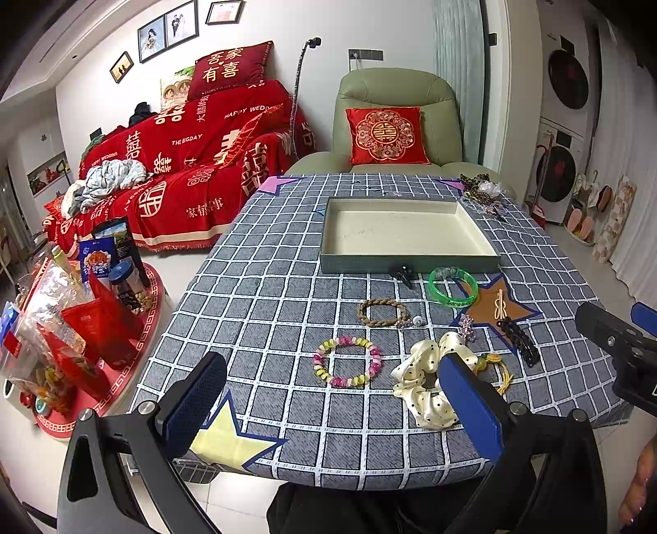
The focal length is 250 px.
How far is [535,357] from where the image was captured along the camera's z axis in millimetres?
235

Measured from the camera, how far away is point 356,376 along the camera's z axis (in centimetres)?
25.5

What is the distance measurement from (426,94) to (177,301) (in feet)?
6.04

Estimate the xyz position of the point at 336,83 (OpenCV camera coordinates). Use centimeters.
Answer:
(3.8, -148.5, 147.7)

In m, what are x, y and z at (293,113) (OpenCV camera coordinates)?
(-0.180, -0.790, 1.000)

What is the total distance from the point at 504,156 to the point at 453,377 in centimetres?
155.8

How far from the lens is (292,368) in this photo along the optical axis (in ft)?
0.88

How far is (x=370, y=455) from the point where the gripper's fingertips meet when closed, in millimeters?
141

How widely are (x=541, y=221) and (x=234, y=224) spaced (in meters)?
1.92

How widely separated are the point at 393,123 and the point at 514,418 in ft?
4.60

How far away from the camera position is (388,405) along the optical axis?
0.744 ft

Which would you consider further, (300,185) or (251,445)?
(300,185)

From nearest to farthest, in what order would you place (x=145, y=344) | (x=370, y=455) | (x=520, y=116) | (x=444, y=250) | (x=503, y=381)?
(x=370, y=455) → (x=503, y=381) → (x=444, y=250) → (x=145, y=344) → (x=520, y=116)

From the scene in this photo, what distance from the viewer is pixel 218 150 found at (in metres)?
1.49

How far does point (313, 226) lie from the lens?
491 millimetres

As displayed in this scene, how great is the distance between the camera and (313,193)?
0.62 meters

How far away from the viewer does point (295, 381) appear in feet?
0.83

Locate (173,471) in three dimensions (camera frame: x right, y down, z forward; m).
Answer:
(-0.040, 0.048, 0.040)

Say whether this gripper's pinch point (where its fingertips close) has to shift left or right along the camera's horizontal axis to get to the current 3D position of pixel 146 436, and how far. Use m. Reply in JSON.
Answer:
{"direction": "left", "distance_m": 0.054}

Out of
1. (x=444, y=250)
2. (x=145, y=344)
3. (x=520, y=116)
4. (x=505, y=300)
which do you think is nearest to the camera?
(x=505, y=300)

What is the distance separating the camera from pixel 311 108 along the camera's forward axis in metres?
1.61

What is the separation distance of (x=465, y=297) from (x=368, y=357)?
0.569ft

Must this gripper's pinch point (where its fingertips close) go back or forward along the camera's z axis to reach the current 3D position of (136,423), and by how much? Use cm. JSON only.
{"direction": "back", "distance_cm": 7.8}

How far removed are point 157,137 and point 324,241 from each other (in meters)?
2.06

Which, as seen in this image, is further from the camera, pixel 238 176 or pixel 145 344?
pixel 238 176

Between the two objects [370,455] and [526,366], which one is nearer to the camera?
[370,455]

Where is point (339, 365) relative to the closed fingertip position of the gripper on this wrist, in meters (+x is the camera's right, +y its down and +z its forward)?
(0.009, 0.057, 0.135)
